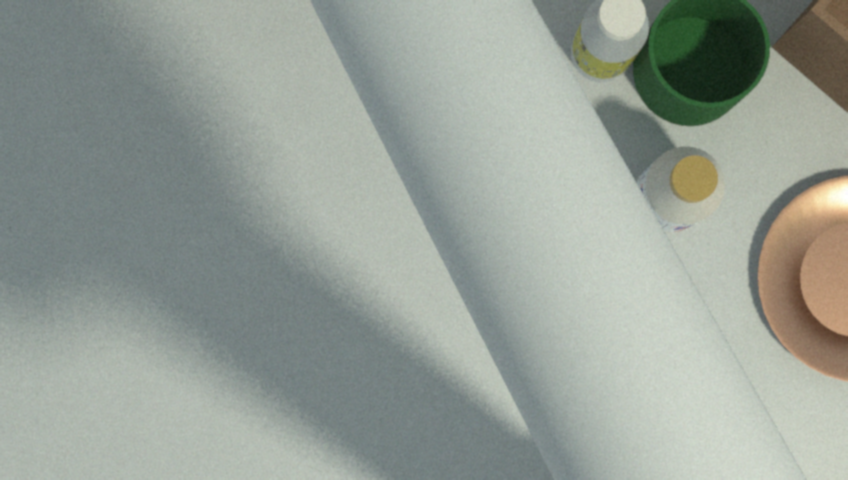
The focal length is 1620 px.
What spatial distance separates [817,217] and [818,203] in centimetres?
1.0

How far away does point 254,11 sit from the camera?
3.880 feet

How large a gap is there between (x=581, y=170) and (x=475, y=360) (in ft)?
1.99

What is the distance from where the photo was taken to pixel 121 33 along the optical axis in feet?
3.87

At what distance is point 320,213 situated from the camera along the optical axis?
1.17 meters

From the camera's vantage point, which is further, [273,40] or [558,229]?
[273,40]

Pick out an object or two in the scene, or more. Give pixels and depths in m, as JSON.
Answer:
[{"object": "bottle", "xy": [682, 187], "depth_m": 1.057}]

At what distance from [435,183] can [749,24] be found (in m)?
0.60

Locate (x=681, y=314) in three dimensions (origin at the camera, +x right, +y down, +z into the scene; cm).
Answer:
(8.7, 2.5, 54.7)

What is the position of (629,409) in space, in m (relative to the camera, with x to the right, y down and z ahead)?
(0.067, 0.056, 0.530)

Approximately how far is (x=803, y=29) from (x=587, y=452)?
2.094 feet

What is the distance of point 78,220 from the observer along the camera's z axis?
116.9 cm

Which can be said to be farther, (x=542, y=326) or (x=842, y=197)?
(x=842, y=197)

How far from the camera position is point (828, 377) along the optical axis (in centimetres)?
116.1

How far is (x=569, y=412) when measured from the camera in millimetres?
541

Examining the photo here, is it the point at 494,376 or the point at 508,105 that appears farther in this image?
the point at 494,376

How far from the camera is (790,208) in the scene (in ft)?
3.79

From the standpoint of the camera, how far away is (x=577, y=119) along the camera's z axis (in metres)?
0.58
